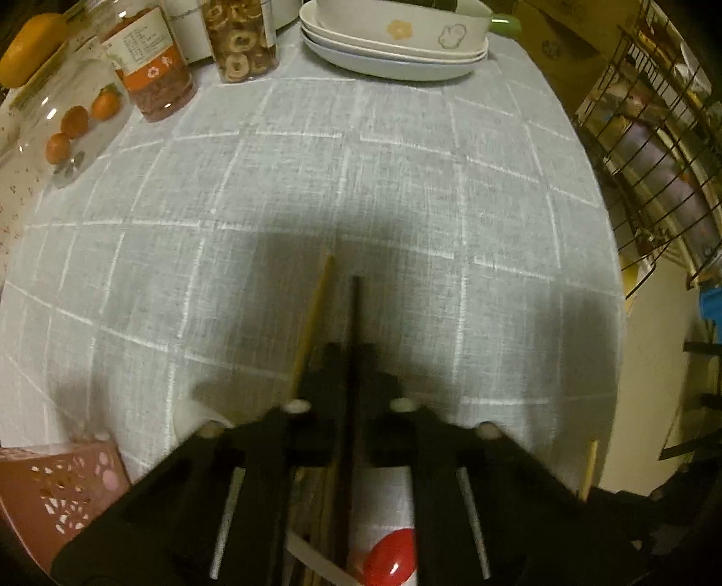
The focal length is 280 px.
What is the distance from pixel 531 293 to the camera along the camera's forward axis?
131mm

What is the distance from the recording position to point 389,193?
0.145 meters

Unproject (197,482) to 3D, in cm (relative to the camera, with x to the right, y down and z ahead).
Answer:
(-3.5, 4.5, 4.4)

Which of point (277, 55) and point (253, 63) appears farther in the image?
point (277, 55)

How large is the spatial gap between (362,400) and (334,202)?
10.1cm

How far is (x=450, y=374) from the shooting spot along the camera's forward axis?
4.72 inches

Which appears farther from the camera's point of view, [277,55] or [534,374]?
[277,55]

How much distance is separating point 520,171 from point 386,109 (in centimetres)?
10.4

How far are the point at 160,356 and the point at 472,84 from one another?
1.017ft

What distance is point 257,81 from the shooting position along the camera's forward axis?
0.178 meters

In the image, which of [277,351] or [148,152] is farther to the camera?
[148,152]

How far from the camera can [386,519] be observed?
0.321 ft

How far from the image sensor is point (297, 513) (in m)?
0.096

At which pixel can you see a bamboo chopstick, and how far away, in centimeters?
[315, 310], 12.5 centimeters

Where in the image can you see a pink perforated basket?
(59,491)

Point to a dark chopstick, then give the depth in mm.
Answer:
[356, 315], 127 mm

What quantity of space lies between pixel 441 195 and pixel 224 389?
0.503ft

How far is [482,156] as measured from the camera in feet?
0.513

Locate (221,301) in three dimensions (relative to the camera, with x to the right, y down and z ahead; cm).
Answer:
(-6.3, 0.9, 12.7)

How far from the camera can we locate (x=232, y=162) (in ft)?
0.494
